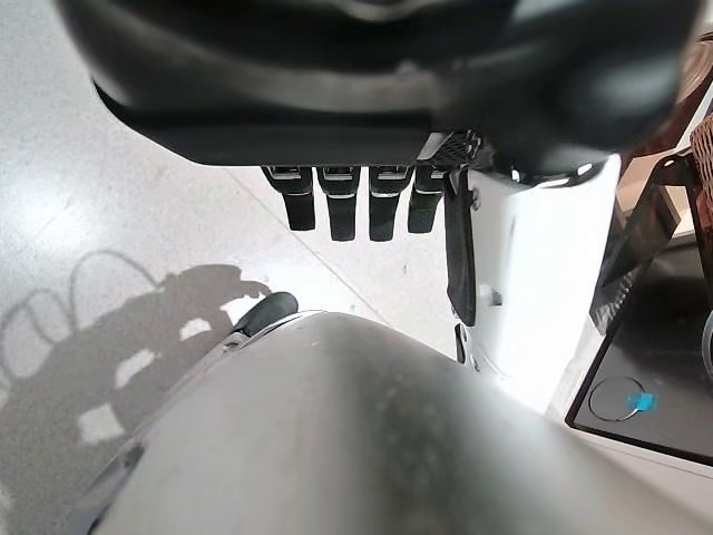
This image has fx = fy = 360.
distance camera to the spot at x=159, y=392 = 445 mm.
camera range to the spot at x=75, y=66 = 431 mm.
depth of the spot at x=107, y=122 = 442 mm.
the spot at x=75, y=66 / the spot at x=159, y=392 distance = 412 mm.
